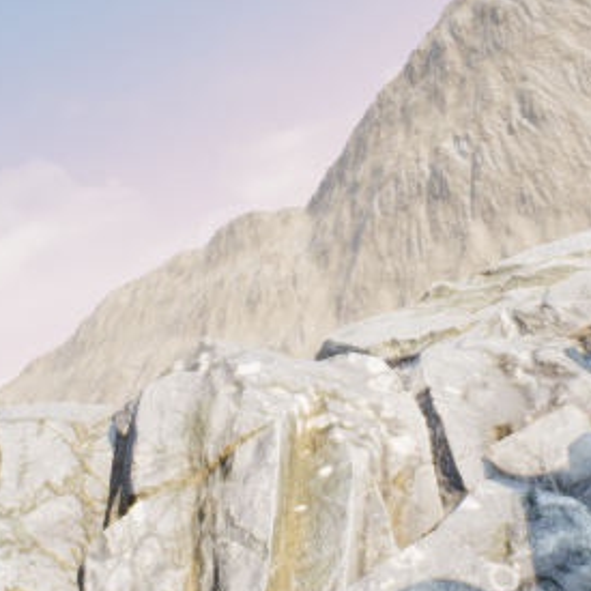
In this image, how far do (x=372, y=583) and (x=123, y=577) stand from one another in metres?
4.96

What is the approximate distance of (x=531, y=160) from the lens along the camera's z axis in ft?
234

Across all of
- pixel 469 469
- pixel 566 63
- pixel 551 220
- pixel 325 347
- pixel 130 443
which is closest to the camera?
pixel 469 469

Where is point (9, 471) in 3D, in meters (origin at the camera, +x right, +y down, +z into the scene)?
(-6.52, 3.84, 16.69)

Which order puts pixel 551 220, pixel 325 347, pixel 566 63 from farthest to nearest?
pixel 566 63
pixel 551 220
pixel 325 347

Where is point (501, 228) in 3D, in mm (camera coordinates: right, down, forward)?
(20921, -7142, 69676)

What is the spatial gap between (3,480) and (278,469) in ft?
21.2

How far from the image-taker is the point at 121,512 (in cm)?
1648

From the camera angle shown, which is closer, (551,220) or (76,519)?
(76,519)

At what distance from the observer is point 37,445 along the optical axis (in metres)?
17.8

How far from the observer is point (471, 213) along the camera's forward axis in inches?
2925

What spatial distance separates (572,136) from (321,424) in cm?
6253

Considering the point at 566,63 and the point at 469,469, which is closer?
the point at 469,469

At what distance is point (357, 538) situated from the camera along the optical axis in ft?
45.2

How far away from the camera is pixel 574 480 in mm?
15619

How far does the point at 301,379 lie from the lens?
1757cm

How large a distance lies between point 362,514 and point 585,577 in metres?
4.09

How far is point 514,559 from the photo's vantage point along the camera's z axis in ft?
41.1

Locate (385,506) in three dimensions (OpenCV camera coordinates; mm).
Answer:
(1898, 4251, 15547)

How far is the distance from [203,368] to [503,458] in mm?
7599

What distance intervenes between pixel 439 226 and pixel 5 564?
67.7m

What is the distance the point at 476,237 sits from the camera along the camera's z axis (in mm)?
71399
